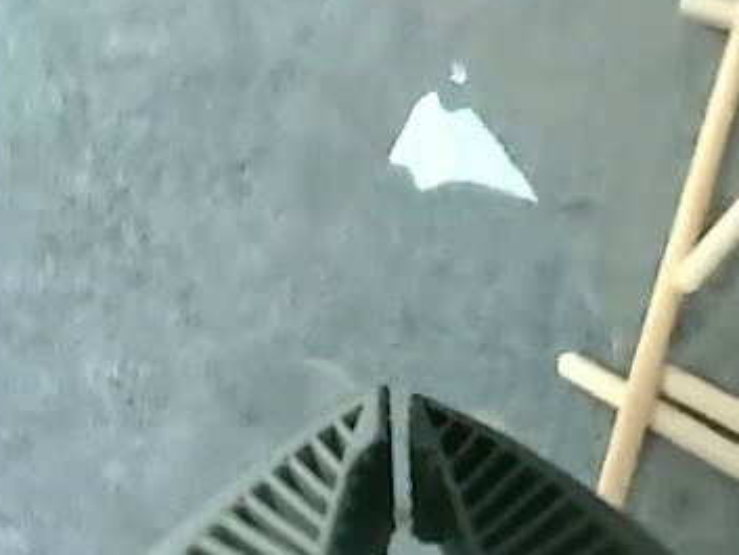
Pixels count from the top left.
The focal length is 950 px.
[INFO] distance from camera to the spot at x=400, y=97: 21 centimeters
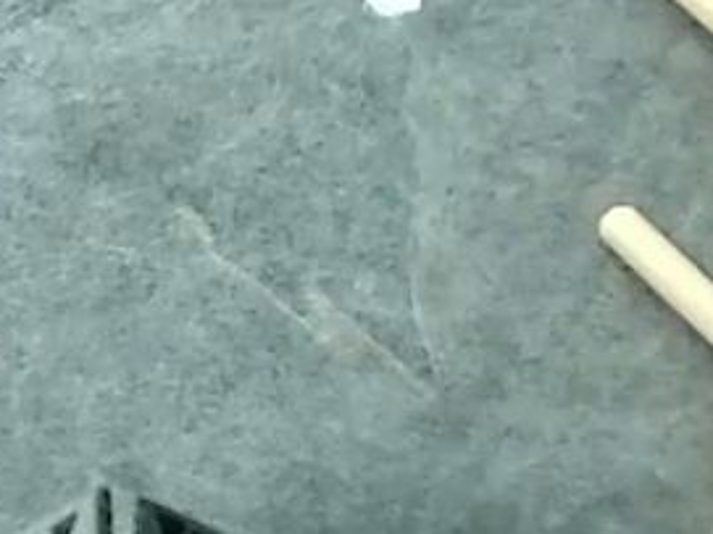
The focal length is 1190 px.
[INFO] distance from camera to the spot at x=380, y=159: 15 centimeters
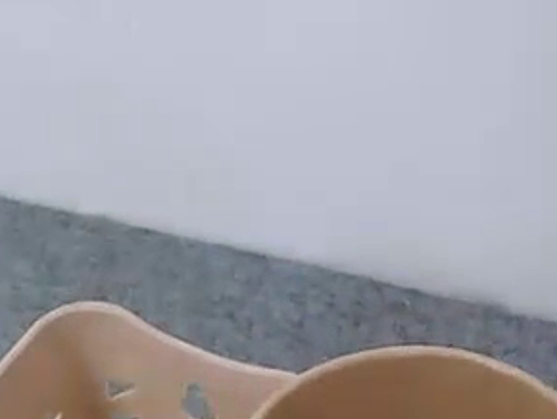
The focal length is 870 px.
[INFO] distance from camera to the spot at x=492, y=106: 38 centimeters
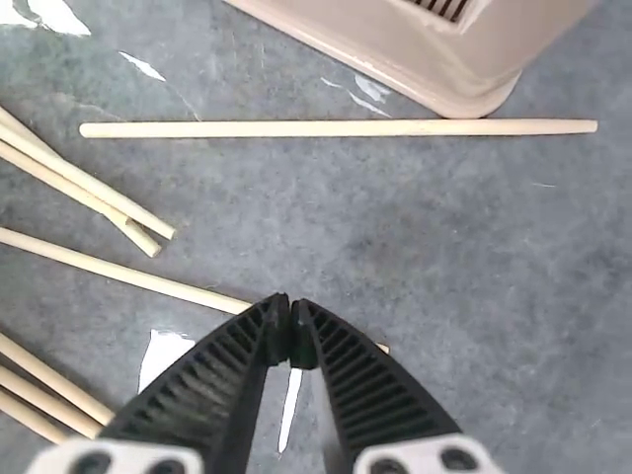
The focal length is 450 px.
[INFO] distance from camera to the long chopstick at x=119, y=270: 18 centimeters
